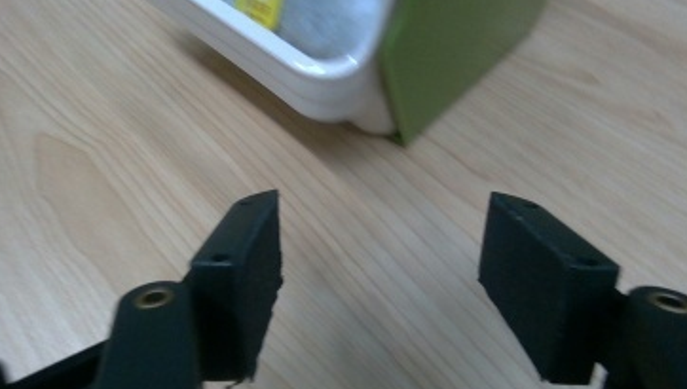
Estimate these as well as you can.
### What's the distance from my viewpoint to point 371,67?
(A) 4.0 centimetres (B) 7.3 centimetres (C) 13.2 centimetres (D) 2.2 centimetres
C

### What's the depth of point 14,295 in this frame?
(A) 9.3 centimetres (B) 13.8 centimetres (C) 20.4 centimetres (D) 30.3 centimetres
B

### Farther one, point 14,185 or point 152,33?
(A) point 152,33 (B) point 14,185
A

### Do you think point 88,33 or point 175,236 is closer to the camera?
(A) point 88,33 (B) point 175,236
B

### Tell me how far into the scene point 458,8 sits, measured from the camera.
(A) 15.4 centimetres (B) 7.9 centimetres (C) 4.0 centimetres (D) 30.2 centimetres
A

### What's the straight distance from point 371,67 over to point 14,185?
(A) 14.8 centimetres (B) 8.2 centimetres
A

